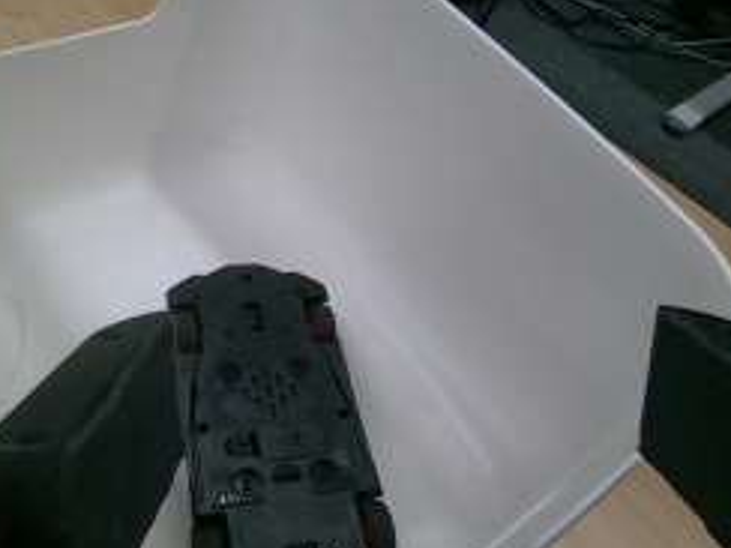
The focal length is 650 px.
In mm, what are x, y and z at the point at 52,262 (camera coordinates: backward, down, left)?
(-304, -6, 147)

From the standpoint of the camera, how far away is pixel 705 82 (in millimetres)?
1804

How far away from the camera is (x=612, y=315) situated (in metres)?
0.214

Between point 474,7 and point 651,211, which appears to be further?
point 474,7

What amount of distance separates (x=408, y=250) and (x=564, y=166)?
0.101 m

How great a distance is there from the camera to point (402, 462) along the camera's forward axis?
0.280 meters

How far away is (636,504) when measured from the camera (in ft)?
0.948

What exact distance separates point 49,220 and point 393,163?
0.561 ft

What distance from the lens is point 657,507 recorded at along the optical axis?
0.290 meters

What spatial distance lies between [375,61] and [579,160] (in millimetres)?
99

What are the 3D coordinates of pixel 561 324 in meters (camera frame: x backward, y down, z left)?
(-0.237, 0.019, -0.071)

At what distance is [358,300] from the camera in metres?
0.321

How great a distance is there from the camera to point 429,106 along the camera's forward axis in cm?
24.8

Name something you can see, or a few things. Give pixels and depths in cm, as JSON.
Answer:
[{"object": "black toy car", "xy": [277, 492], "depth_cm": 20.8}, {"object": "white bin", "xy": [355, 136], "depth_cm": 29.3}]

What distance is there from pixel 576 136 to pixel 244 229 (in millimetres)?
186

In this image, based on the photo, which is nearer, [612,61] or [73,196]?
[73,196]

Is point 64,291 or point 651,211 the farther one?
point 64,291

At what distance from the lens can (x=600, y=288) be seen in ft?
0.703
